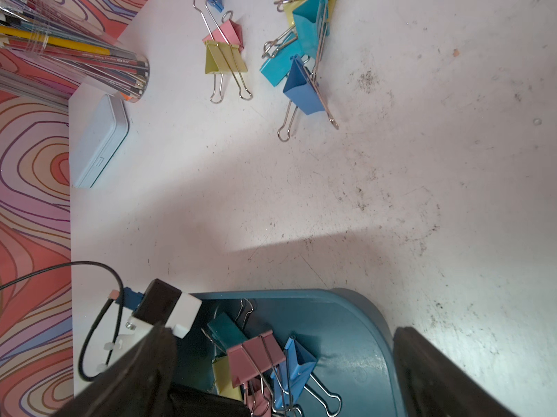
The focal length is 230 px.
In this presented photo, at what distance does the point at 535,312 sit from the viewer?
0.152 meters

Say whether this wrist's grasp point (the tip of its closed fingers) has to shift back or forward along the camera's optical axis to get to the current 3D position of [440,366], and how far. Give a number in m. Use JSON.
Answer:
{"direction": "back", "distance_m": 0.027}

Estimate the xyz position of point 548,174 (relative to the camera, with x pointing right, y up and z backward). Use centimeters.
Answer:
(18.7, 2.2, -15.4)

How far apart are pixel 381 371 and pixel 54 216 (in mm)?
786

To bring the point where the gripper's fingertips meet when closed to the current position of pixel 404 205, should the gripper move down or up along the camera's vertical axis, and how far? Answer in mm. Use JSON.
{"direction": "up", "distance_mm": 53}

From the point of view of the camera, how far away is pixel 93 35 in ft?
1.271

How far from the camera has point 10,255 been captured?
547 millimetres

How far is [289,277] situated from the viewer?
25.5 cm

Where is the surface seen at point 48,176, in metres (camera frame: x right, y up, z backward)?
(-0.595, 0.078, -0.631)

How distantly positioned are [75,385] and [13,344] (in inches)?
5.93

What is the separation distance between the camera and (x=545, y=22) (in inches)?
6.30

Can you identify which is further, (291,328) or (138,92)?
(138,92)

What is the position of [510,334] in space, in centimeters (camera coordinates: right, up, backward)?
(16.4, -8.3, -15.8)

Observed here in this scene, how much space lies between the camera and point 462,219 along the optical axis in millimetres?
178

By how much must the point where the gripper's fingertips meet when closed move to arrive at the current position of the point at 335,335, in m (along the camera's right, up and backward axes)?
(0.050, -0.064, -0.129)

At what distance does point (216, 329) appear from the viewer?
28.1 centimetres

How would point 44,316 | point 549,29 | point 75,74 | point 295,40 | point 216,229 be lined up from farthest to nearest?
point 44,316 → point 75,74 → point 216,229 → point 295,40 → point 549,29

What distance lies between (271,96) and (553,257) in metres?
0.287

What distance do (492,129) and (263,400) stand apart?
1.052ft

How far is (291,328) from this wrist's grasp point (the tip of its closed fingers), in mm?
168

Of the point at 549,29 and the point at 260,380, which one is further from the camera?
the point at 260,380

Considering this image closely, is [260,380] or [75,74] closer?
[260,380]

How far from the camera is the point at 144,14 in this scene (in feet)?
1.564

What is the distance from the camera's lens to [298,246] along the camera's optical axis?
25.2 cm

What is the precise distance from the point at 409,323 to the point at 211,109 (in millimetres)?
342

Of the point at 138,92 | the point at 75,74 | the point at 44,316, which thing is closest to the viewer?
the point at 75,74

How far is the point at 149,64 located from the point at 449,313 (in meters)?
0.569
